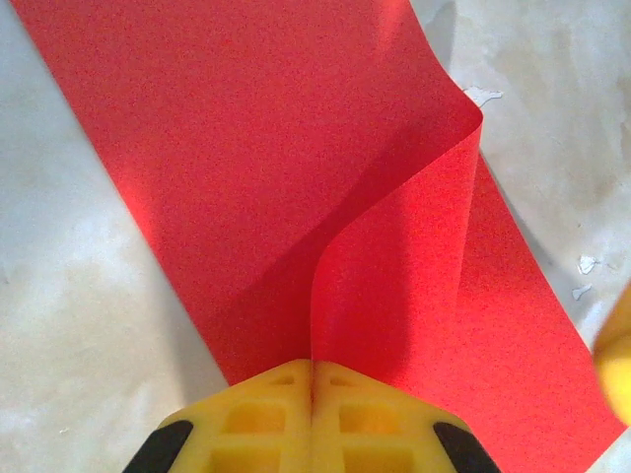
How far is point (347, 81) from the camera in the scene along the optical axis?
105mm

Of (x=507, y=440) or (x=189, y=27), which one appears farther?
(x=507, y=440)

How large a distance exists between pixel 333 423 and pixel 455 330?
62 mm

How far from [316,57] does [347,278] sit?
5.9 centimetres

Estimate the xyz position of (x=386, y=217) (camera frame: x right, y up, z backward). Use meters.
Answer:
(0.021, 0.006, -0.106)

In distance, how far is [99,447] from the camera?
79mm

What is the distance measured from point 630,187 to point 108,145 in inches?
7.17

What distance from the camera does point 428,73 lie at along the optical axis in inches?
4.57

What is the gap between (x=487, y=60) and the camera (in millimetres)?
126

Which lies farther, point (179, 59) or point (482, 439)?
point (482, 439)

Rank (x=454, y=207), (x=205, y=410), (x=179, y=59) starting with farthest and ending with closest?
(x=454, y=207) → (x=179, y=59) → (x=205, y=410)

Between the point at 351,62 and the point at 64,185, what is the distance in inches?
3.05

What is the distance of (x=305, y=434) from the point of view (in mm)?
61

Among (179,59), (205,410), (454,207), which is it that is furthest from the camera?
(454,207)

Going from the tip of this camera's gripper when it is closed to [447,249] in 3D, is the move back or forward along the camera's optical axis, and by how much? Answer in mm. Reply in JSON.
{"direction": "forward", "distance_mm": 18}

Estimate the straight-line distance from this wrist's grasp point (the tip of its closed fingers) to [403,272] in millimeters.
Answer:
38

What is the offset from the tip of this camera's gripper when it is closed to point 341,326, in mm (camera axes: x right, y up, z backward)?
(8, 12, -6)

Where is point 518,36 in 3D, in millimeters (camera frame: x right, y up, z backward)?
(72, 70, -132)

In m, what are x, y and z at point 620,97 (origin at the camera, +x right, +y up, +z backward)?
(0.123, 0.057, -0.152)

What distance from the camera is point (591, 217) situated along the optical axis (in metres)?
0.140

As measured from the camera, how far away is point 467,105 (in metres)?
0.121

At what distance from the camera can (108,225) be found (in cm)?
8.2

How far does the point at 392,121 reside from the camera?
0.360ft

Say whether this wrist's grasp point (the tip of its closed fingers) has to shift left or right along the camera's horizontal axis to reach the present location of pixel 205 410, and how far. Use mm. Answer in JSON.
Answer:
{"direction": "left", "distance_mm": 19}

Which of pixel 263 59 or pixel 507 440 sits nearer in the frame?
pixel 263 59

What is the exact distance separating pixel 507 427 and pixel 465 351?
0.029m
